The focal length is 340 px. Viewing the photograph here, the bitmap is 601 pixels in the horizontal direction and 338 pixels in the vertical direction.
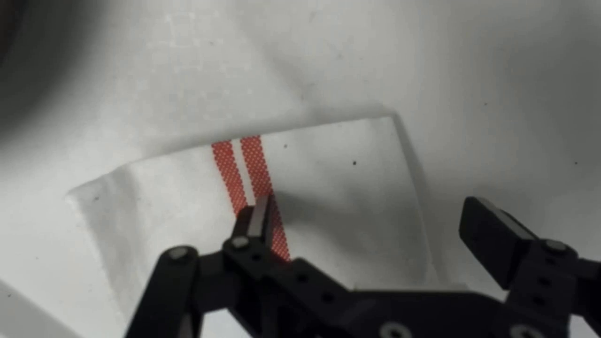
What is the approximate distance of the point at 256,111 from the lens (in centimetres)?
17.3

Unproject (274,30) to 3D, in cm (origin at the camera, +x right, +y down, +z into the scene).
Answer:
(-1.3, -6.5, 16.0)

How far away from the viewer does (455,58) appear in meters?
0.16

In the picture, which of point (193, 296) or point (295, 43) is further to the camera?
point (295, 43)

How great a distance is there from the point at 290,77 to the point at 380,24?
0.153 feet

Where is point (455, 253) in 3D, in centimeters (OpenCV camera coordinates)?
(8.3, 4.5, 18.7)

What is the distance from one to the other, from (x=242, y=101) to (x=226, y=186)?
1.74 inches

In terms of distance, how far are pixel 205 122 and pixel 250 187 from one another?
40 millimetres

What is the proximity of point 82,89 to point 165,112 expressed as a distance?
44 mm

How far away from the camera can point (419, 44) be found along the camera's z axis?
0.16 m

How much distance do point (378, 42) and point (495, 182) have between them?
9.1 cm

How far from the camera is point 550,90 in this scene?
15.7 cm

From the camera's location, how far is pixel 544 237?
179 mm

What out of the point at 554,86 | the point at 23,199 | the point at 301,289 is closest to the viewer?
the point at 301,289

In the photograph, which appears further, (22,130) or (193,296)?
(22,130)

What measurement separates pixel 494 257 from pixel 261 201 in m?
0.10

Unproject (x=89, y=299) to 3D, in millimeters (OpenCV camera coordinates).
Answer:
(-136, 83, 222)

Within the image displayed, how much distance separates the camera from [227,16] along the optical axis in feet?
0.53

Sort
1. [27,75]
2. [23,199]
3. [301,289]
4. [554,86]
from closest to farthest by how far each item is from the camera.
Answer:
[301,289] → [554,86] → [27,75] → [23,199]

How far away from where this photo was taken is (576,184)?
0.554 feet

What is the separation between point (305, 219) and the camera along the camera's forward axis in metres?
0.18

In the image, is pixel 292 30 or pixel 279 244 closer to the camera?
pixel 292 30

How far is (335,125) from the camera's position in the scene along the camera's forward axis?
0.541ft
